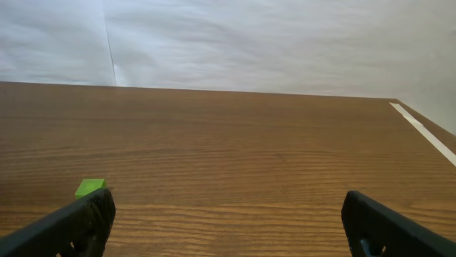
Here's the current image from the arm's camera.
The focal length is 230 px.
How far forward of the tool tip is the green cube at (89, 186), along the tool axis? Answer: About 0.122m, forward only.
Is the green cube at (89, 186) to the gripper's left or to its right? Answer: Going by the photo, left.
